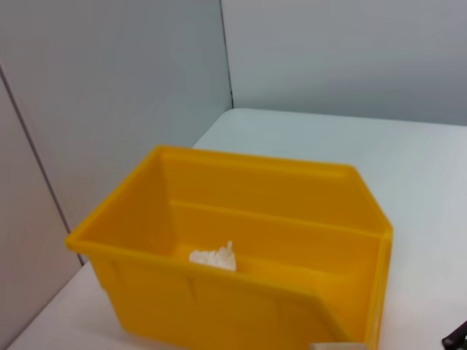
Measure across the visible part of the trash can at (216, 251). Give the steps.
True size ~ 24.6 cm
Edge pixels: (68, 237), (387, 269)
Apparent size = sqrt((387 - 68)**2 + (269 - 237)**2) = 321 px
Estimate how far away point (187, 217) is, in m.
0.446
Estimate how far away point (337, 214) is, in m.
0.383
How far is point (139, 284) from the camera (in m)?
0.327
